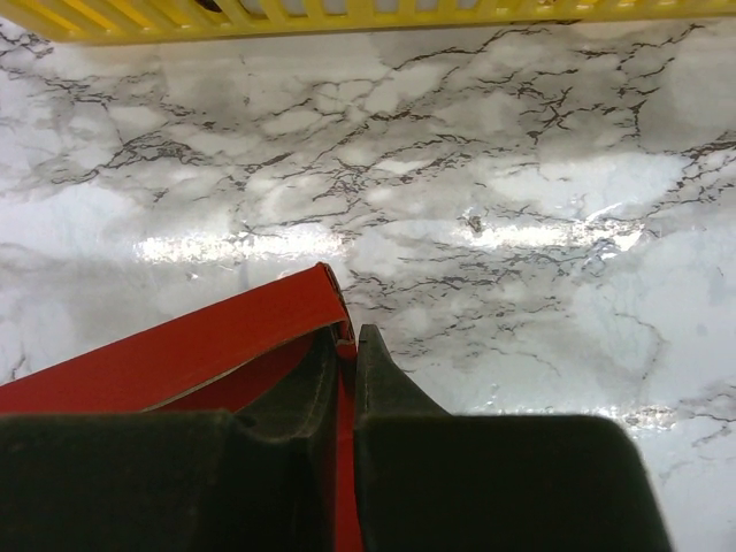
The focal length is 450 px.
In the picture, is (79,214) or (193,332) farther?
(79,214)

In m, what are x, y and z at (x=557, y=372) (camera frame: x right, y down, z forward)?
(0.075, 0.038, 0.181)

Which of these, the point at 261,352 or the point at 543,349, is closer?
the point at 261,352

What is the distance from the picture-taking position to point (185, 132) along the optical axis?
0.620 ft

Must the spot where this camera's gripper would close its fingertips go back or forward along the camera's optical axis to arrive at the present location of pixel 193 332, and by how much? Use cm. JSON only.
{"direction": "back", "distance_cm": 3.9}

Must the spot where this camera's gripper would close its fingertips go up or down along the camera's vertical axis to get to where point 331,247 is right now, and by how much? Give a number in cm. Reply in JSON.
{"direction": "up", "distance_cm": 3.2}

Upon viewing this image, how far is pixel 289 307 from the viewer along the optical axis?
0.113 metres

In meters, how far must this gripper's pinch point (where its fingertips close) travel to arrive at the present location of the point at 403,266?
0.047

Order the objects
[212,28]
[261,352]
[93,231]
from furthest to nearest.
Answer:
1. [93,231]
2. [212,28]
3. [261,352]

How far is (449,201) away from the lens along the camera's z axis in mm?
183

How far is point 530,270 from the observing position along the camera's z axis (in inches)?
7.16

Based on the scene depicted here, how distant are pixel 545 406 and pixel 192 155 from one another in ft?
0.586

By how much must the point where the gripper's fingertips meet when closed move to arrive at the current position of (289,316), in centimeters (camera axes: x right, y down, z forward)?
(-1.4, -1.0, -3.7)

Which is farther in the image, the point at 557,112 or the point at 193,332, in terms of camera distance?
the point at 557,112

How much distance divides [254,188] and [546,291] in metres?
0.127

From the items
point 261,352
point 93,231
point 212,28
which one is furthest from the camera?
point 93,231

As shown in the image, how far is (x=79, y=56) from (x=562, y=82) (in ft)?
0.667

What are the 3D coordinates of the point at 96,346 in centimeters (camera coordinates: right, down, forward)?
(-11.8, 2.9, 19.1)

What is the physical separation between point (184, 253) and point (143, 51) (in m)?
0.088

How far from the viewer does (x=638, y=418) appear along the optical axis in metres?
0.180

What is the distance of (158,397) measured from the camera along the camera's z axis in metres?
0.101

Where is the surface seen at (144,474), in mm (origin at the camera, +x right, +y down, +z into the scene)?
(-16, 14, 31)

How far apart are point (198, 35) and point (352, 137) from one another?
0.233 ft

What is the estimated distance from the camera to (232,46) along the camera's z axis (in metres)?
0.188

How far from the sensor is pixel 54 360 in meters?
0.192

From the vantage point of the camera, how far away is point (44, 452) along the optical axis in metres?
0.032

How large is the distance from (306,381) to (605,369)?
0.449ft
